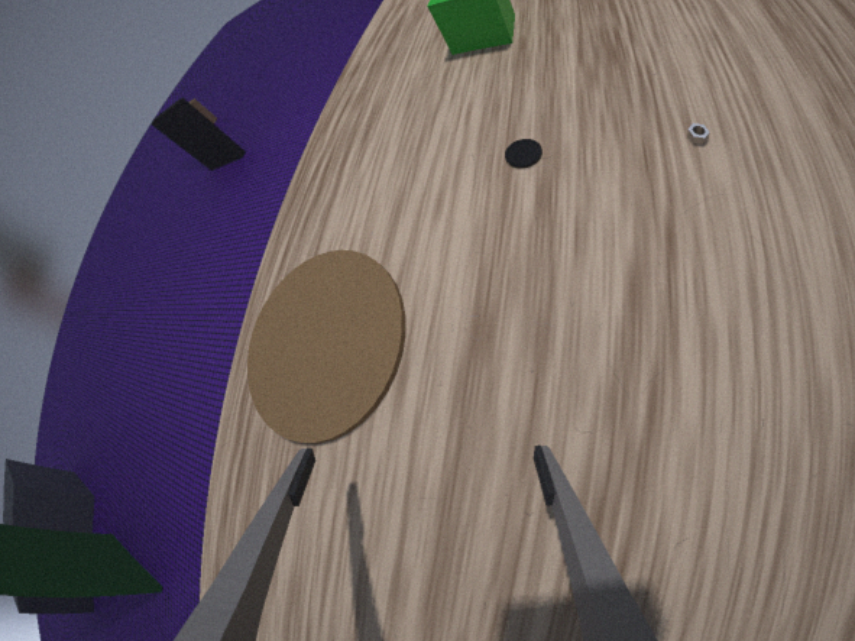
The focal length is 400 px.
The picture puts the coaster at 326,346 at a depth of 7.5 in.
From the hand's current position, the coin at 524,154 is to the right.
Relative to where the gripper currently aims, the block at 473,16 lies 1.1 in right and 7.9 in up.
